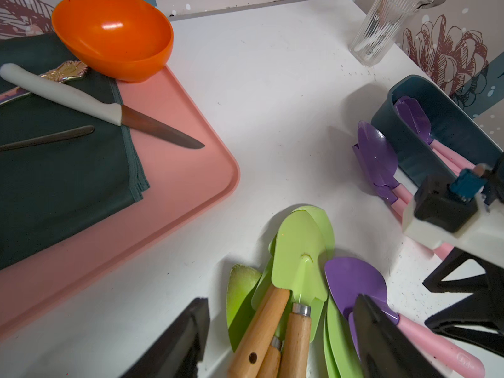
**If only the gripper can be moved, which way, right or left, should it go in the camera image to line up with the knife near 114,113?**
left

**If the robot shifts sideways to the camera's right, does it go toward or away from the knife near 114,113?**
away from

**To come at the purple shovel near 354,278 from its side facing away from the gripper, should you approach it from its right or left, in the camera's view?**
right

**What sign is the purple shovel near 354,278's horizontal offset from centre if leftward counts as positive, negative or positive?**
negative

